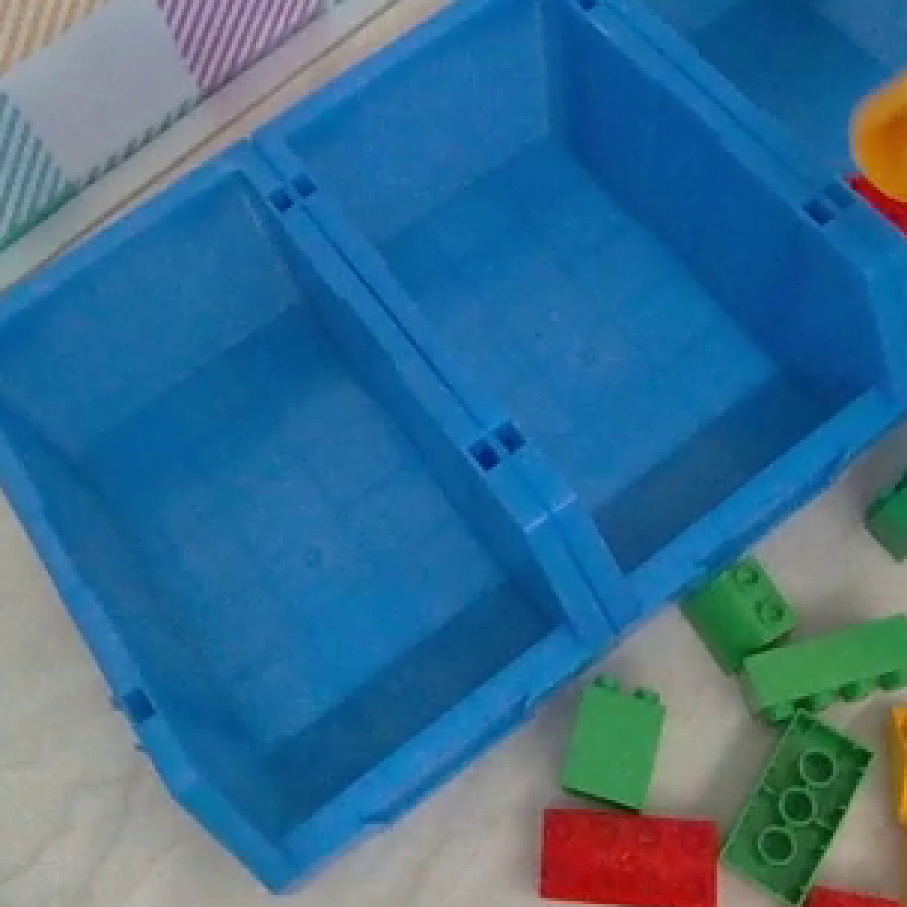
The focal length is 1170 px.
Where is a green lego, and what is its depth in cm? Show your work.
Position in the image: (801, 801)
Opposite edges: (755, 885), (839, 731)
Size in pixels = sqrt((839 - 755)^2 + (885 - 731)^2) = 175 px
Actual size ≈ 6.5 cm
Distance = focal length * actual size / size in pixels = 1170 * 6.5 / 175 = 43.5 cm
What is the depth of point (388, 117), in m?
0.507
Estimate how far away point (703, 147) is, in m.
0.463
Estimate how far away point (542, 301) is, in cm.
54.9
